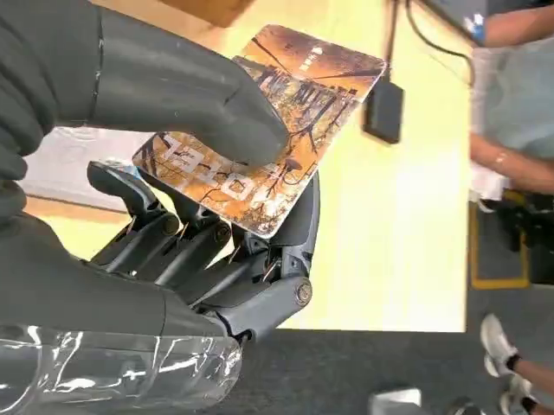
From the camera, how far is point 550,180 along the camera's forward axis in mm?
813

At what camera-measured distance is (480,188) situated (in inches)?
35.67

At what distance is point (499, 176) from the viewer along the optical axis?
0.892 m

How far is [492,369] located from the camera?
6.085ft

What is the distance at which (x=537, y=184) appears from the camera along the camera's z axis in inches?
32.75
